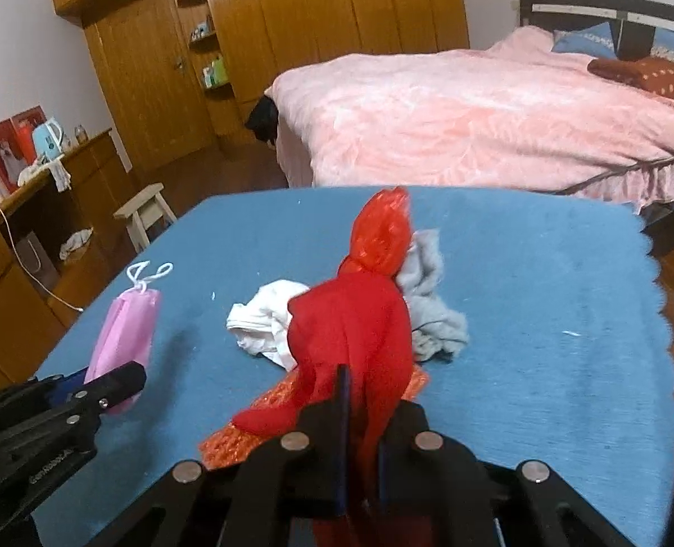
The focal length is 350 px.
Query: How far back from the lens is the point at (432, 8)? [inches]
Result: 94.4 inches.
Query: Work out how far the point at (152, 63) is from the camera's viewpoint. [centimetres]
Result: 251.6 centimetres.
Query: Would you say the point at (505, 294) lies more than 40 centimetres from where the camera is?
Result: Nope.
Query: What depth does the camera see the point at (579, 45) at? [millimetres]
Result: 1253 millimetres.
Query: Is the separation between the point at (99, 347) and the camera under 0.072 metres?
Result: Nope.
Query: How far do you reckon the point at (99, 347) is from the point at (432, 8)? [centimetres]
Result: 349.6 centimetres.
